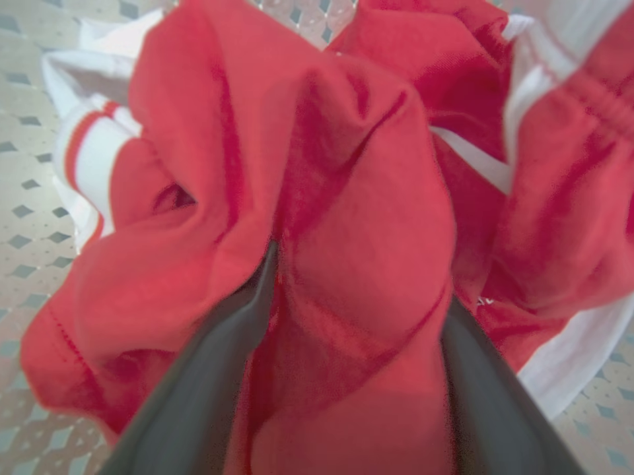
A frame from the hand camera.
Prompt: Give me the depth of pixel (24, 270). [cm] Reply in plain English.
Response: It's about 12.4 cm away.

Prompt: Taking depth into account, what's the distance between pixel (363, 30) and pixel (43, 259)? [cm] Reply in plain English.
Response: 14.8 cm or so.

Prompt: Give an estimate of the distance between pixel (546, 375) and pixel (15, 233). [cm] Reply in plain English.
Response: Straight line: 22.3 cm.

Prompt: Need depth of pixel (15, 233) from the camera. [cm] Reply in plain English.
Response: Roughly 11.9 cm from the viewpoint.

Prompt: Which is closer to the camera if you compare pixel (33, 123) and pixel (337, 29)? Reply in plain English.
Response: Pixel (33, 123), I think.

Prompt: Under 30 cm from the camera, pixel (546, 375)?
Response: Yes.

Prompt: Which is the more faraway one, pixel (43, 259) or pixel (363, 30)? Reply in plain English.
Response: Pixel (43, 259) is farther.

